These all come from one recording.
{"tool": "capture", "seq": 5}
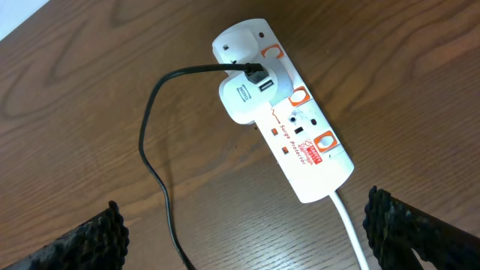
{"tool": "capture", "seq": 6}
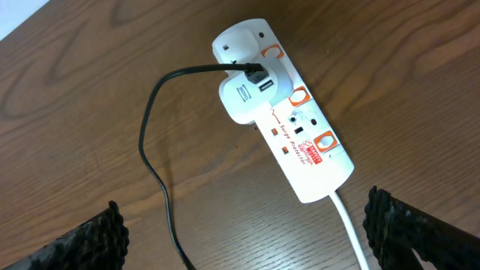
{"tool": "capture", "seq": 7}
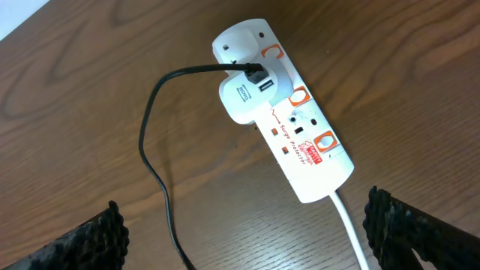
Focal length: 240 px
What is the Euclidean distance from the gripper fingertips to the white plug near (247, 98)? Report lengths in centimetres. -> 15cm
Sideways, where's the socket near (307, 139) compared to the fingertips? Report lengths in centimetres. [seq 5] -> right by 7cm
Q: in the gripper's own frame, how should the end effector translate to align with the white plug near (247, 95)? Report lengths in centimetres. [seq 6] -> right by 1cm, then up by 1cm
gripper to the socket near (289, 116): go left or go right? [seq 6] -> right
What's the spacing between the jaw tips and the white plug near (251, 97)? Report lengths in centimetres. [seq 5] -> 15cm
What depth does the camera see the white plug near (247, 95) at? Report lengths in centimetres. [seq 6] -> 23cm
